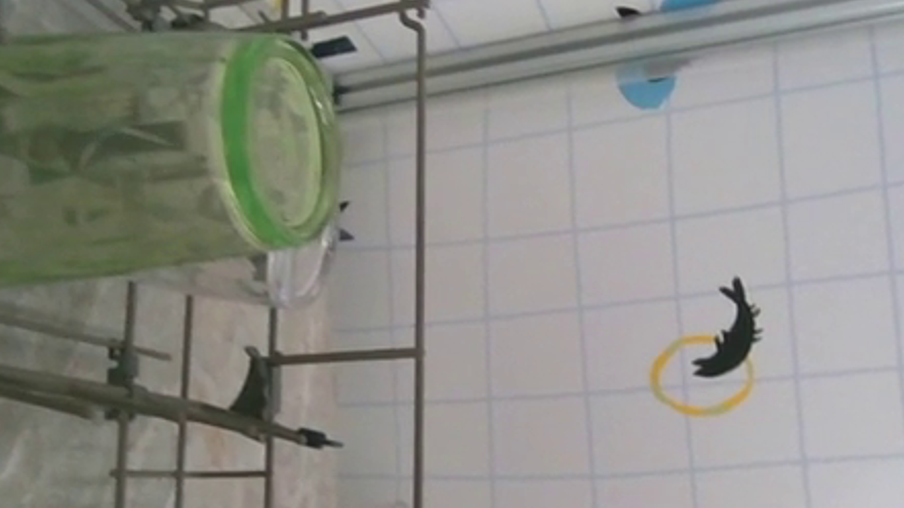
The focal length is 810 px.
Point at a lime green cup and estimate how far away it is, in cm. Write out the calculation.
Position in the image: (60, 152)
Edge pixels: (63, 38), (83, 276)
Size in the image = sqrt((83 - 63)^2 + (276 - 38)^2) = 239 px
Real size ≈ 6.9 cm
Distance from the camera = focal length * real size / size in the image = 810 * 6.9 / 239 = 23.4 cm
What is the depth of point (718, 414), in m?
0.651
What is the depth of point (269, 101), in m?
0.222
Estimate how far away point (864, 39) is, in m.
0.640
